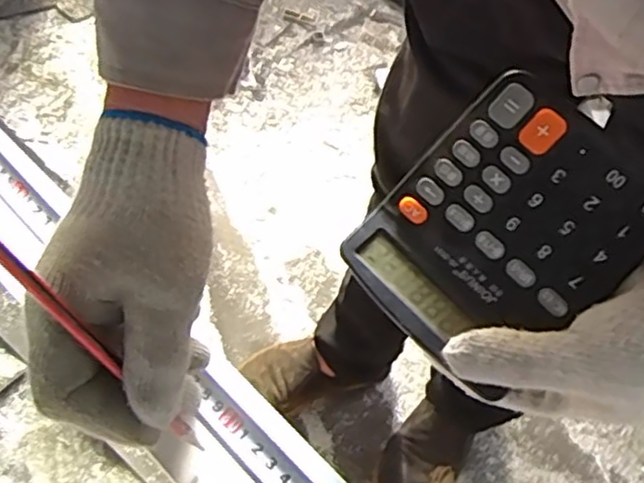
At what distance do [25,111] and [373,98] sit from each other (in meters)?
0.700

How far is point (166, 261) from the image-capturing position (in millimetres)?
284

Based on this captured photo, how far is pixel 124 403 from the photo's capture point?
292 mm

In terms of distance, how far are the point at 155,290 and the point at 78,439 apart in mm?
774

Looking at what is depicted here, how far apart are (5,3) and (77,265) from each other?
1408 millimetres

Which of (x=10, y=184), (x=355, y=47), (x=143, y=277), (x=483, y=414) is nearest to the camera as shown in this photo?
(x=143, y=277)

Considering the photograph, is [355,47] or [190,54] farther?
[355,47]

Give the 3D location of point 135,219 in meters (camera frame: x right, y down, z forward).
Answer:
(-0.082, -0.010, 0.286)

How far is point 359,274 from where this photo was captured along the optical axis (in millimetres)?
355

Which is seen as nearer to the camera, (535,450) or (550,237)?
(550,237)

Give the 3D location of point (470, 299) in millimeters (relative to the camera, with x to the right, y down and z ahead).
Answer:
(80, 31, 354)

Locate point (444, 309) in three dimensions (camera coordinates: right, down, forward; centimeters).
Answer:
(6.6, 3.6, 35.4)

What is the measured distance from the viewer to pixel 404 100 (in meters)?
0.647

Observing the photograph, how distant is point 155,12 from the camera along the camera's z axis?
0.290 m

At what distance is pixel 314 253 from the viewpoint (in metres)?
1.163

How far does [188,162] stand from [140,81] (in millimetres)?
42

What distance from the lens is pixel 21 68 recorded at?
52.63 inches

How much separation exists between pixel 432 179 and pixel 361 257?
0.191 ft

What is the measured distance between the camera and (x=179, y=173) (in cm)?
30.0

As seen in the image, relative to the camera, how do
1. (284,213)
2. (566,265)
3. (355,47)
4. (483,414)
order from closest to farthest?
(566,265), (483,414), (284,213), (355,47)

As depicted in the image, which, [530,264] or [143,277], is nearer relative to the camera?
[143,277]

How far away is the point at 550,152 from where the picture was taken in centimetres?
34.9
